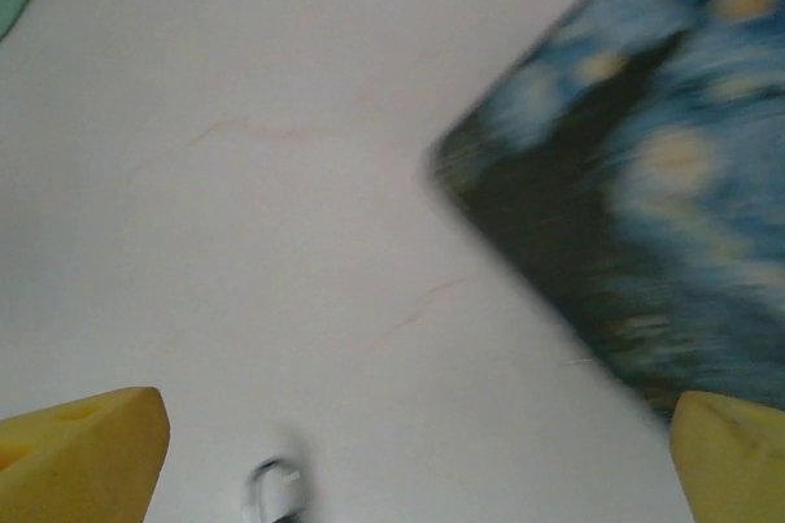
To line the gripper up with the blue painted tin at x=649, y=206, it needs to move 7.2 cm right.
To line the gripper up with the blurred padlock at x=271, y=500, it needs to move 7.1 cm left.
To be level with the blue painted tin at x=649, y=206, the gripper must still advance 7.7 cm.
